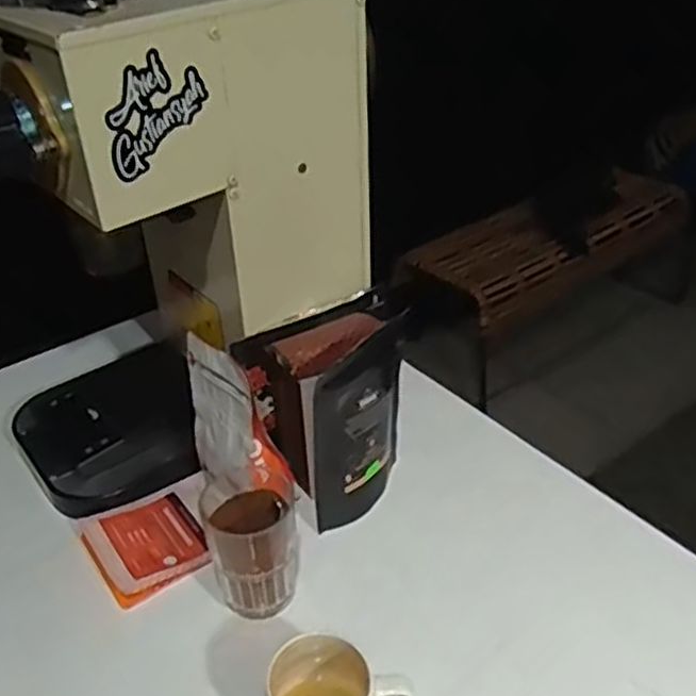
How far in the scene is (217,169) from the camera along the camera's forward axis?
67.5cm

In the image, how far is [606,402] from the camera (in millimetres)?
2344

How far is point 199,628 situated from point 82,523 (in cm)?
17.7

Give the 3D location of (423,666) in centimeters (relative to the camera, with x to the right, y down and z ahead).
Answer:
(6.1, 26.1, 62.9)

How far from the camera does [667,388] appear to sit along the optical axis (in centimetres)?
241.0

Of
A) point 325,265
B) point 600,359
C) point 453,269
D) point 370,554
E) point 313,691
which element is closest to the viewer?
point 313,691

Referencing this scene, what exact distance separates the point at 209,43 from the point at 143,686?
53.6 centimetres

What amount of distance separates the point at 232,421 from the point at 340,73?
340 millimetres

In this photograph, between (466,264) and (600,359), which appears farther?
(600,359)

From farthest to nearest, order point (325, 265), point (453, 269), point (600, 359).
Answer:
point (600, 359)
point (453, 269)
point (325, 265)

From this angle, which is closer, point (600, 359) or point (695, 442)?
point (695, 442)

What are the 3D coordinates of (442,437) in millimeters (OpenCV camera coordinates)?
(108, 104, 885)

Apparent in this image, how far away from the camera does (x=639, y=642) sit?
681mm

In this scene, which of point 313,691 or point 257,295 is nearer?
point 313,691

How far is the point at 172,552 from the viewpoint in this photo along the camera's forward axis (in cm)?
72.3

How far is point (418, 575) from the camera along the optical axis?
0.697m

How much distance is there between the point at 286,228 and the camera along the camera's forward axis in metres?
0.757

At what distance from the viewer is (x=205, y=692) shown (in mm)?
625

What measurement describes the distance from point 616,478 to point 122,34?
1879mm

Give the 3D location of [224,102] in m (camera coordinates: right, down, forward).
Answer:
(-0.107, -0.211, 0.643)

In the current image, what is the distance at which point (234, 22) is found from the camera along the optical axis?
616 mm

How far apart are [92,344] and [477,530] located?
1.987 ft

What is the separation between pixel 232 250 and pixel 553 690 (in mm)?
473
